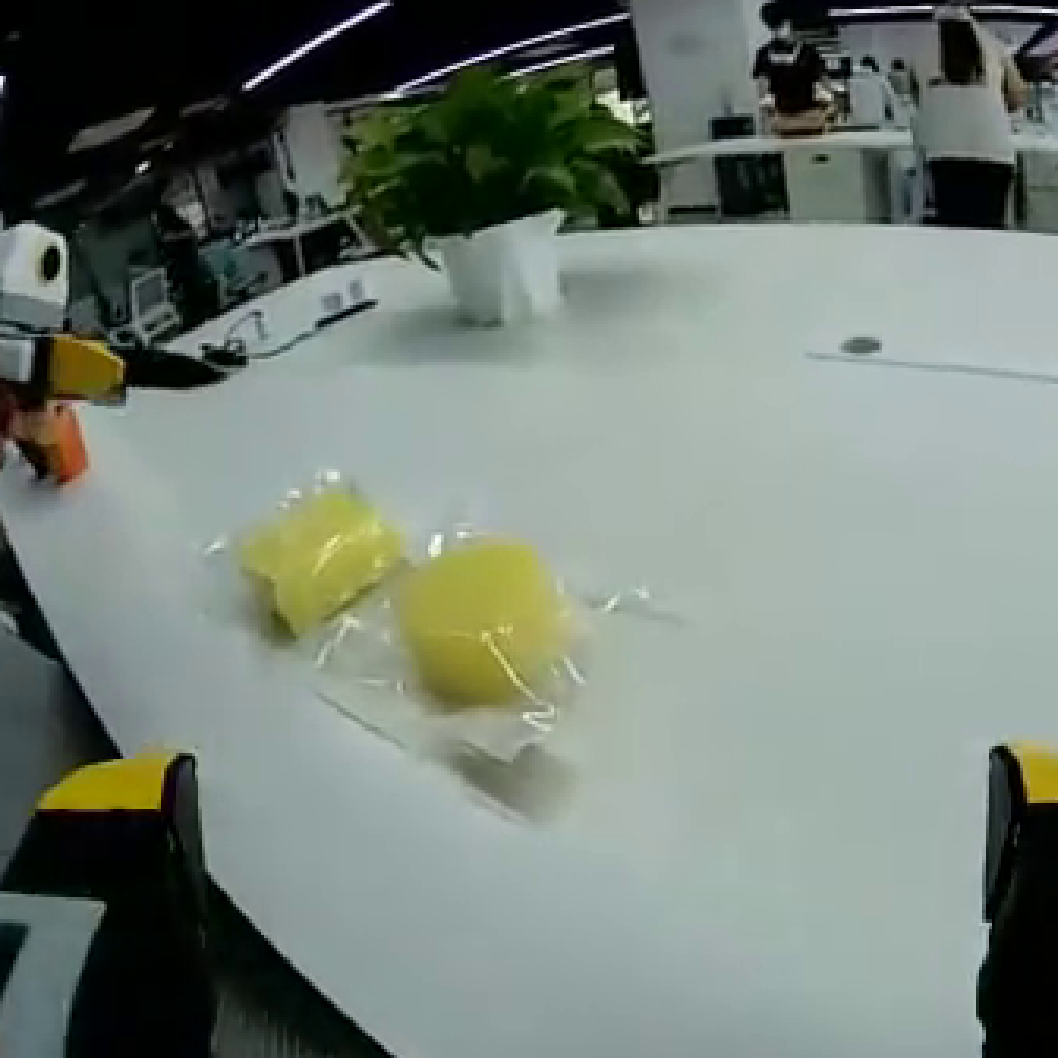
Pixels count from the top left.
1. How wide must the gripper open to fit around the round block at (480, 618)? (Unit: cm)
about 7.5 cm
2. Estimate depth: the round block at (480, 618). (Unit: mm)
about 285 mm
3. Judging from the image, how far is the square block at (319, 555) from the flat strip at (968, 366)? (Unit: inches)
about 20.2 in
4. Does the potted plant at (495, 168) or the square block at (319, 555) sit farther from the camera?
the potted plant
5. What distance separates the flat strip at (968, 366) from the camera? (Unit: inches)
about 19.4 in
